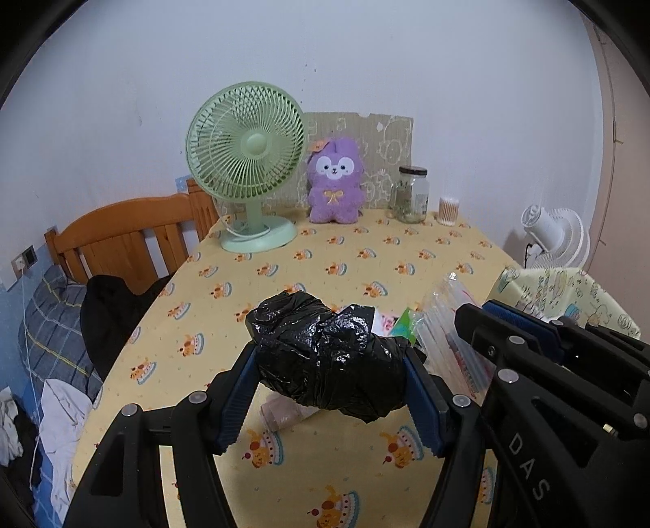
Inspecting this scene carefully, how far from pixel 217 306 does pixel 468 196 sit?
0.765m

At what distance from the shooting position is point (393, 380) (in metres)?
0.100

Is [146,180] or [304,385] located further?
[146,180]

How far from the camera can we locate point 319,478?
0.154 m

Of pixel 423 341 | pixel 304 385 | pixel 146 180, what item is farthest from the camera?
pixel 146 180

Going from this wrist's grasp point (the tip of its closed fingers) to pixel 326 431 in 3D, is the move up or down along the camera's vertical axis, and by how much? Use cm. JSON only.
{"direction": "down", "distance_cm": 9.3}

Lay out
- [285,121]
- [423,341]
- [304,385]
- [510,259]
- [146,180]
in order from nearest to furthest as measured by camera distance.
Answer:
[304,385] < [423,341] < [285,121] < [510,259] < [146,180]

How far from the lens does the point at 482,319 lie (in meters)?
0.100

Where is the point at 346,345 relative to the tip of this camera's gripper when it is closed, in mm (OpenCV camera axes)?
(8, -10, -29)

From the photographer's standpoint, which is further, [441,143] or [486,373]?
[441,143]

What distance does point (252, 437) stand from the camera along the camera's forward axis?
0.184 meters

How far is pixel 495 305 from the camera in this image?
0.115 m

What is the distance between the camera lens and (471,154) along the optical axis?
601mm

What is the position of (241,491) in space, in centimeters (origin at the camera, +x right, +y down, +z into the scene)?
(-6.9, 16.4, 13.9)

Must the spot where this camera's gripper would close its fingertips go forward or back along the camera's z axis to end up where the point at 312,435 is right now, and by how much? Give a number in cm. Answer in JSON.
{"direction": "forward", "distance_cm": 5.7}

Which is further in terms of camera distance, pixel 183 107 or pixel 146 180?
pixel 146 180

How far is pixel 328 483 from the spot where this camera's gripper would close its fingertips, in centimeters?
12.2

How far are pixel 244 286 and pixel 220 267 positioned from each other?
91mm

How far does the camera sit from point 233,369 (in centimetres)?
9.3

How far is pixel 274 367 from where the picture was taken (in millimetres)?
105

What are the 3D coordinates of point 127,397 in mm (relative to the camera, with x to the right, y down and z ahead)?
(-229, 129, 196)

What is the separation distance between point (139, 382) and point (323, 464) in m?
0.226

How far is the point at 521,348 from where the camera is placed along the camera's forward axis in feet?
0.221

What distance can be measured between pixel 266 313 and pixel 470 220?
0.818 meters

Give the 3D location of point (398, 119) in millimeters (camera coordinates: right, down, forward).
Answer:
(192, -447, 553)

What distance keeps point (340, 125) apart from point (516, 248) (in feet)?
2.624

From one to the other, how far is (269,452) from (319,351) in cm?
14.2
